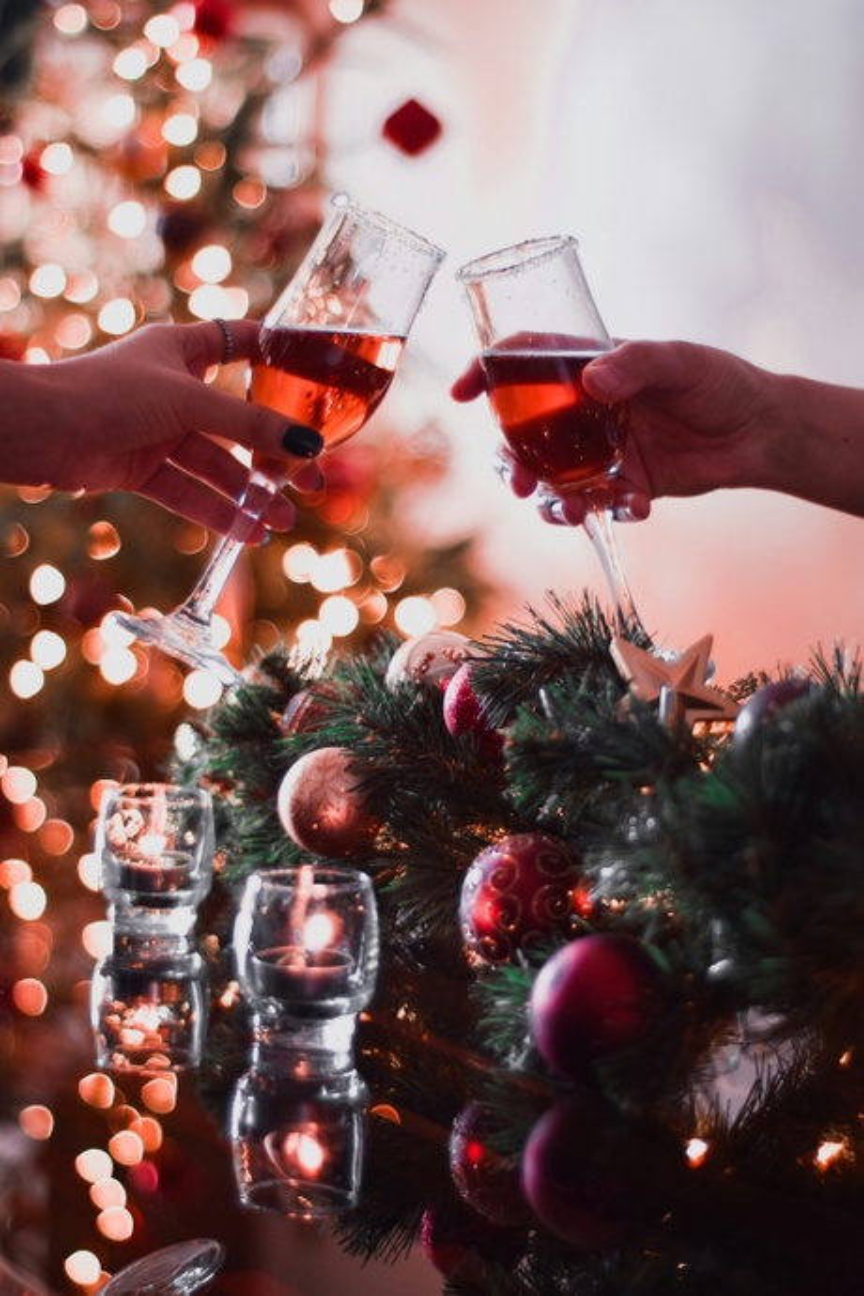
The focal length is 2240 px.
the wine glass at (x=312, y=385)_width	5.9 centimeters.
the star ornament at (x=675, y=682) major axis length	5.5 centimeters.
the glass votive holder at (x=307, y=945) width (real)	6.3 centimeters.
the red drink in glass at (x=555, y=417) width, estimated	6.1 centimeters.
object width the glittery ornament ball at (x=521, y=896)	5.5 centimeters.
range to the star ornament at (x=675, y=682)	84.4 centimeters.
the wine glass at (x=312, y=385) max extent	23.3 centimeters.
